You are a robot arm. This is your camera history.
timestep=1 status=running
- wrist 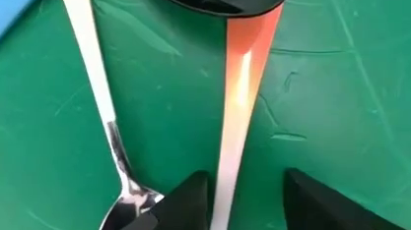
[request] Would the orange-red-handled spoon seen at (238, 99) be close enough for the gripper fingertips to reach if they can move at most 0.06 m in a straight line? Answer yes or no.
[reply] Yes
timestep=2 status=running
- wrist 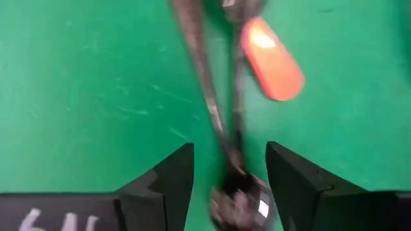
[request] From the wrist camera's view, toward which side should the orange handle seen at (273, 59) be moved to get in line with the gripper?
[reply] Left
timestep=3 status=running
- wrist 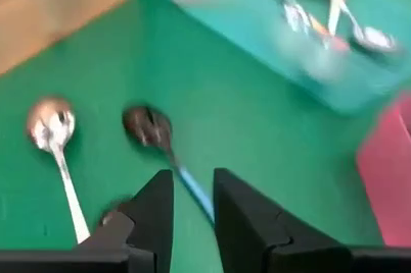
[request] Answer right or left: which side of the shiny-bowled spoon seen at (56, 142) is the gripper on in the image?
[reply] Right
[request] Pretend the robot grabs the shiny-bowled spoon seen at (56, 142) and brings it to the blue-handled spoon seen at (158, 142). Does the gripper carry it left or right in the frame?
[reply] Right
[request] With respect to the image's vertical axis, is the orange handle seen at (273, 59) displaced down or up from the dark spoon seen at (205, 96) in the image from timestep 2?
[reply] Up
